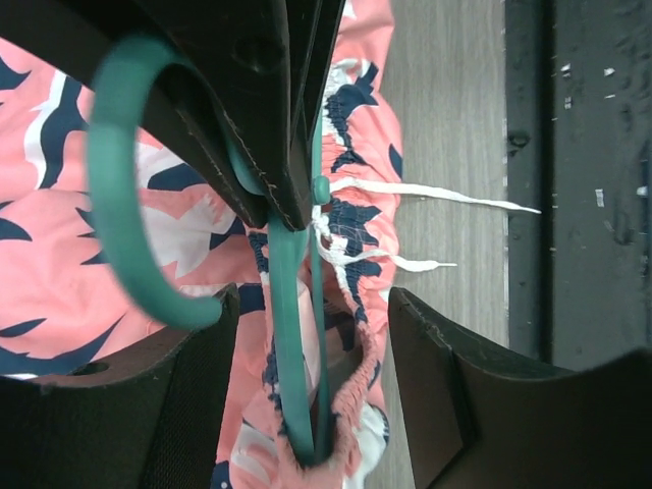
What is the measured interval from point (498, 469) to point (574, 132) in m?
0.280

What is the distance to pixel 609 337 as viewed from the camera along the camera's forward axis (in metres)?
0.264

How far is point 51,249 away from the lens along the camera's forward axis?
23.3 cm

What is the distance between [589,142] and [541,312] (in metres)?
0.123

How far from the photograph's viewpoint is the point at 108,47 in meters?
0.068

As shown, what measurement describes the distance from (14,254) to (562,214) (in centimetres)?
35.0

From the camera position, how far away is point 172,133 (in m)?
0.096

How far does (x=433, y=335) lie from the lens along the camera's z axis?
0.097m

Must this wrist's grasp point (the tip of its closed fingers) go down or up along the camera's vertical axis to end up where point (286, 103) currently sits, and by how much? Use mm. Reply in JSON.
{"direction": "up", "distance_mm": 48}

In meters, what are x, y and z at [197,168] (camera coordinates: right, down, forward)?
(-0.036, -0.021, 0.110)

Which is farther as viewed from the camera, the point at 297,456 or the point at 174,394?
the point at 297,456

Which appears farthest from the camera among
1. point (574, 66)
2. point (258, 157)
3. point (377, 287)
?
point (574, 66)

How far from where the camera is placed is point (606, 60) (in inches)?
10.86

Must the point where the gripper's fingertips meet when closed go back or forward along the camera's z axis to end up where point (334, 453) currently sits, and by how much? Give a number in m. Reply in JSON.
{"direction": "forward", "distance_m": 0.021}

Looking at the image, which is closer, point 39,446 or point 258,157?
point 39,446

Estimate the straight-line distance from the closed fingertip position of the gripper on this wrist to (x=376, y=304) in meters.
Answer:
0.091

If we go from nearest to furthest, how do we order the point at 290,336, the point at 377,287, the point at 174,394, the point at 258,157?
the point at 174,394 < the point at 258,157 < the point at 290,336 < the point at 377,287

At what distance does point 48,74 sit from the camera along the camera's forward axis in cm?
27.6

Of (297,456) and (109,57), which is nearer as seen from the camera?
(109,57)

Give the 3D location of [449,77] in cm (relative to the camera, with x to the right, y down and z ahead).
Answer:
(8.9, -12.2, 28.7)

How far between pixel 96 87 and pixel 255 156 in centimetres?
4.4

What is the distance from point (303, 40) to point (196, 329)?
71 mm

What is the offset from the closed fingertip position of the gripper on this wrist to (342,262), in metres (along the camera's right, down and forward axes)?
(0.012, -0.009, 0.077)

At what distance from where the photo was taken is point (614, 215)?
0.883 feet

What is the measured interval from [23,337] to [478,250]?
0.283 meters

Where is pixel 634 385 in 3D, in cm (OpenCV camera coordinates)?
(3.0, 1.4, 3.9)

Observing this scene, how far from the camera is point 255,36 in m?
0.065
